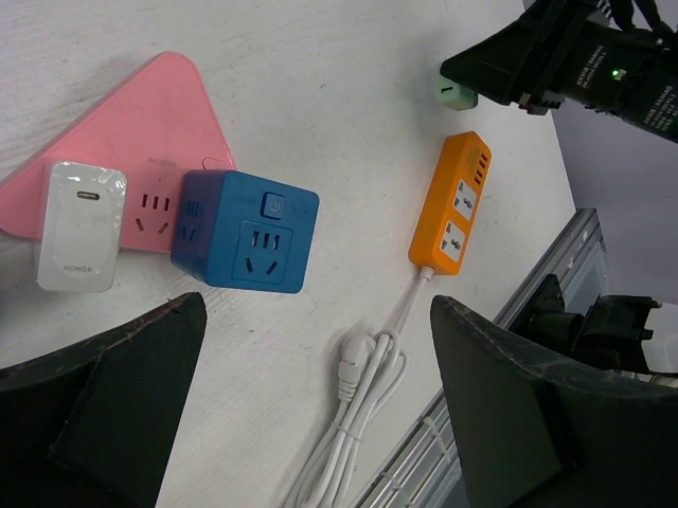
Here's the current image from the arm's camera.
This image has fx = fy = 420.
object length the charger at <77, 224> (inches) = 2.1
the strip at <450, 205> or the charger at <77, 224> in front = charger
